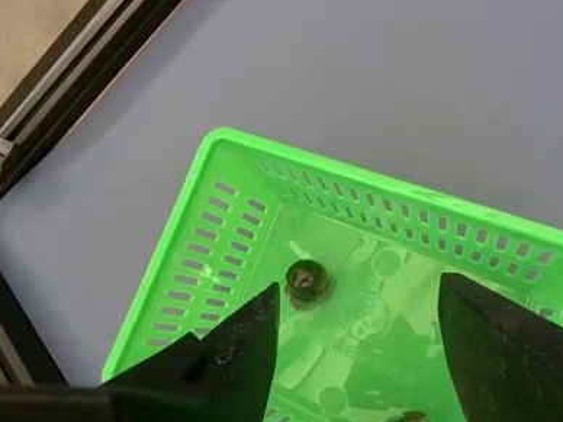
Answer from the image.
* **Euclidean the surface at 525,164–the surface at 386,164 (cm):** 6
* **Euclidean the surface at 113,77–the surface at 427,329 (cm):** 24
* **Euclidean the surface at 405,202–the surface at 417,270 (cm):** 5
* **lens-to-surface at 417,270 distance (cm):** 20
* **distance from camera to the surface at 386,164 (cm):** 22
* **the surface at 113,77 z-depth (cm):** 30
